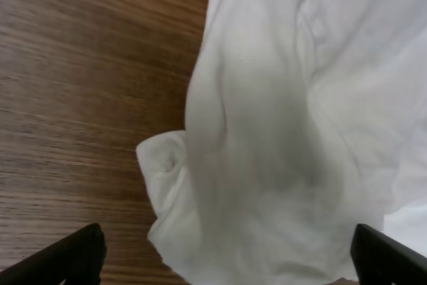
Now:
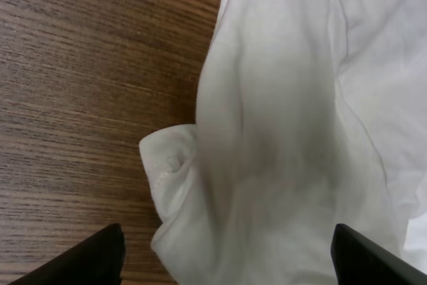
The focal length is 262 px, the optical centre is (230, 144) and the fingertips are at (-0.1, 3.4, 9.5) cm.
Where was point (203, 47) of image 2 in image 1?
[191, 63]
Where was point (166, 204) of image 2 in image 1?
[161, 201]
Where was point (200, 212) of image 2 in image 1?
[190, 207]
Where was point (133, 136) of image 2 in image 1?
[131, 142]
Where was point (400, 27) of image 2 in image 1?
[364, 42]
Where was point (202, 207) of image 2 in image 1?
[192, 203]
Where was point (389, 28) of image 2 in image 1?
[354, 43]
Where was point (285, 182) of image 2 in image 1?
[266, 180]
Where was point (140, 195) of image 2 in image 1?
[137, 195]
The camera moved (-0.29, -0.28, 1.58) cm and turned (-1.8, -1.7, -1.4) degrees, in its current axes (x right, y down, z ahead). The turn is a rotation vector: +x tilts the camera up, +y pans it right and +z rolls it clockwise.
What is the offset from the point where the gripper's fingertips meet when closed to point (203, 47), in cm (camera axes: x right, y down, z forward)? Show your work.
Match in image 1: (191, 63)
Lens distortion: small
Corrected for the turn = (191, 63) rotated by (1.8, 1.7, 1.4) degrees = (201, 53)
Parallax in y = 53 − 47 = 6 px, too small to triangulate
Depth ≈ 11.0 cm
Right of the camera = (x − centre x) × depth / focal length = (203 − 230) × 11.0 / 262 = -1.1 cm
Down from the camera = (y − centre y) × depth / focal length = (47 − 144) × 11.0 / 262 = -4.1 cm
From the fingertips = (right, down, depth) − fingertips = (-1.1, -4.1, 11.0) − (-0.1, 3.4, 9.5) = (-1.0, -7.5, 1.5) cm
Is that point where the fingertips would close? no
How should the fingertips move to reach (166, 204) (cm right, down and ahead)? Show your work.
Match in image 1: (161, 201)
Lens distortion: small
Corrected for the turn = (161, 201) rotated by (1.8, 1.7, 1.4) degrees = (168, 190)
Parallax in y = 190 − 204 = -14 px
Pixels from centre = 190 − 144 = 46 px
Depth = (focal length × move down − pixels from centre × move ahead) / parallax = (262 × (-0.28) − 46 × 1.58) / (-14) = (-73.36 − 72.68) / (-14) = -146.04 / (-14) = 10.4 cm
Right of the camera = (x − centre x) × depth / focal length = (166 − 230) × 10.4 / 262 = -2.5 cm
Down from the camera = (y − centre y) × depth / focal length = (204 − 144) × 10.4 / 262 = 2.4 cm
From the fingertips = (right, down, depth) − fingertips = (-2.5, 2.4, 10.4) − (-0.1, 3.4, 9.5) = (-2.4, -1.0, 0.9) cm
Is that point where the fingertips would close? maybe
